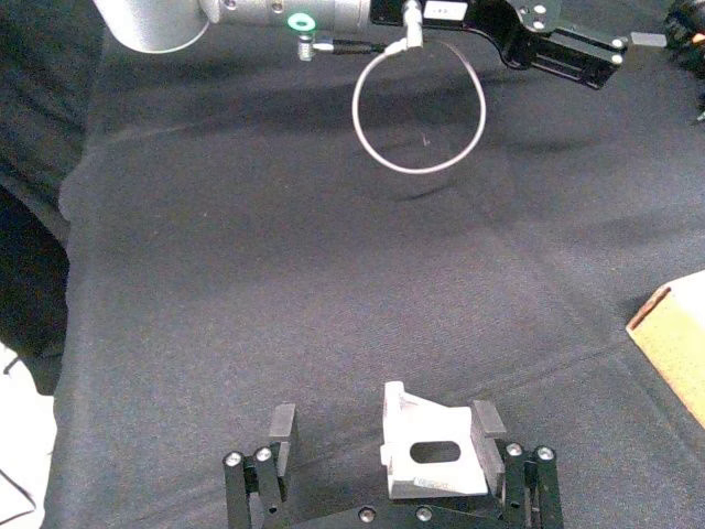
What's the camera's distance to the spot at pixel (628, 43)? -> 21.3 centimeters
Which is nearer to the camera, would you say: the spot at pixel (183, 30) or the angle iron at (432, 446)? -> the angle iron at (432, 446)
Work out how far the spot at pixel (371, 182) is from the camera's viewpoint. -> 29.6 centimeters
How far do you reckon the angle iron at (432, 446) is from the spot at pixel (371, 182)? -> 17.5 centimeters
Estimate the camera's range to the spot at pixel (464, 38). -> 42.1 centimeters
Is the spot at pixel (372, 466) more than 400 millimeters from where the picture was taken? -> nope
